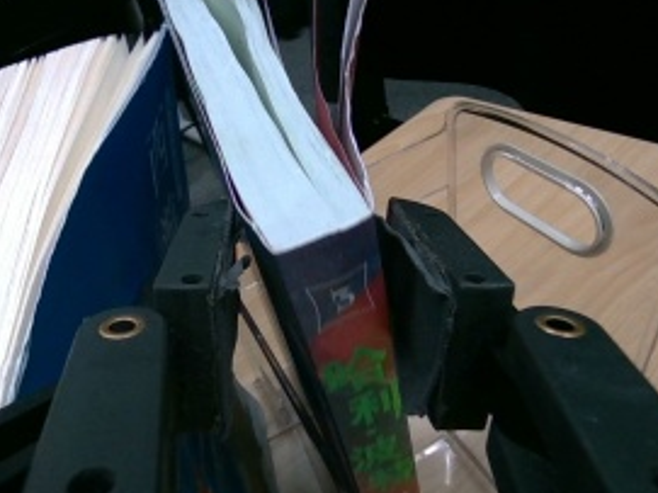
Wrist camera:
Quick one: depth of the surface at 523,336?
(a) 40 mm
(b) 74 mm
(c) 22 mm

b

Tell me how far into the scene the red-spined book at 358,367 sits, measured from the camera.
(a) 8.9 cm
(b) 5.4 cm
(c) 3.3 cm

a

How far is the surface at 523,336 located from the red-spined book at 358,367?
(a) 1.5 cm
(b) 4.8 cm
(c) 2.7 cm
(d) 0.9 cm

c

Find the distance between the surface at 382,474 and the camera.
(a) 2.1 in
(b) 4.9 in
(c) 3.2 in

b

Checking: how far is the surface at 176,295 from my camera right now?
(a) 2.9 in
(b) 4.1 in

a

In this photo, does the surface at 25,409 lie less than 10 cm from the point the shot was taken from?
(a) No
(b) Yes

b

